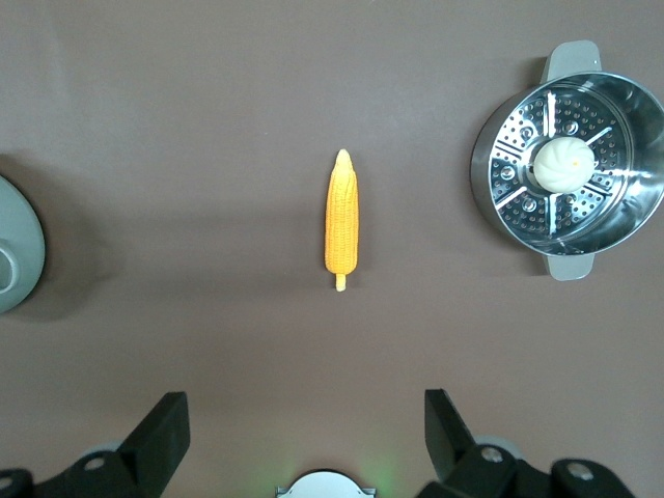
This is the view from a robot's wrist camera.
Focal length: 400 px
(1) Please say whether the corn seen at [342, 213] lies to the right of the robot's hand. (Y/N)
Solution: Y
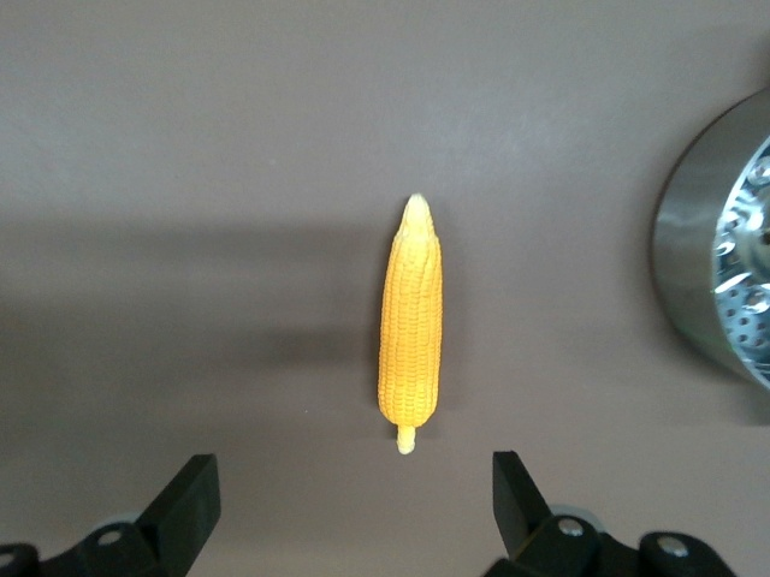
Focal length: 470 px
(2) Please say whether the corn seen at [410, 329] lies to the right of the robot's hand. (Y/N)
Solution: Y
